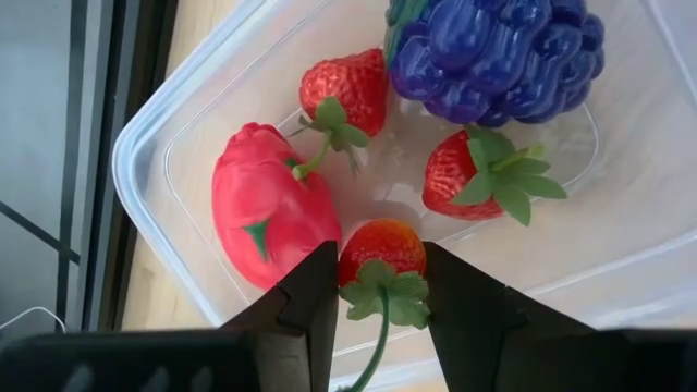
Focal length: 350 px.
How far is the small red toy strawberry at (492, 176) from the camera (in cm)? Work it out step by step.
Actual size ≈ 4.1 cm
Edge pixels: (427, 167), (561, 186)
Apparent size = √((561 − 427)² + (186 − 167)²) = 135 px
Distance from the camera = focal length × actual size ÷ apparent size = 350 × 4.1 ÷ 135 = 10.6 cm
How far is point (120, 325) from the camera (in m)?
0.25
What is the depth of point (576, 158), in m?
0.12
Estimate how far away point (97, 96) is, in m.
0.16
